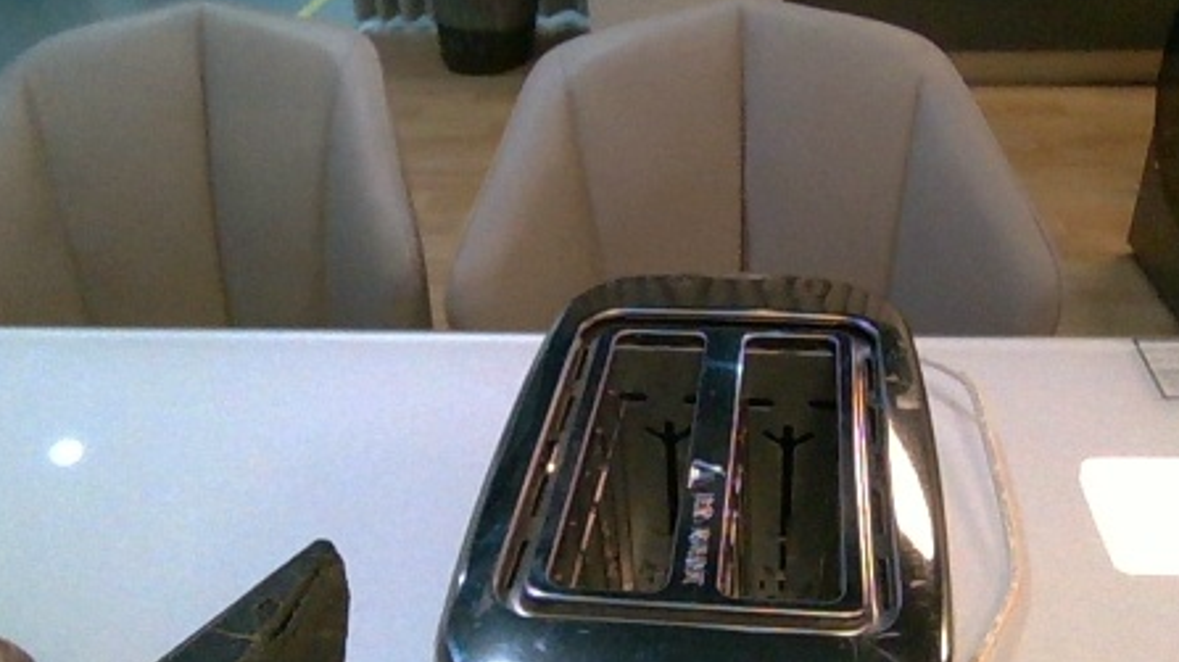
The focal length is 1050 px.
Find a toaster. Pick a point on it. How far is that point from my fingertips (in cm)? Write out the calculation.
Where the fingertips would meet: at (773, 585), depth ≈ 10.0 cm
Toaster: at (695, 660), depth ≈ 28.8 cm
Ahead = object depth - fingertip depth = 28.8 - 10.0 = 18.8 cm
Right of the fingertips ≈ -0.7 cm
Down from the fingertips ≈ 6.3 cm
Straight-line distance = √(ahead² + right² + down²) = √(18.8² + (-0.7)² + 6.3²) = 19.8 cm
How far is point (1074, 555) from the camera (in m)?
0.586
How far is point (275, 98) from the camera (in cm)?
93.8
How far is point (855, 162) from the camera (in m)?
0.908
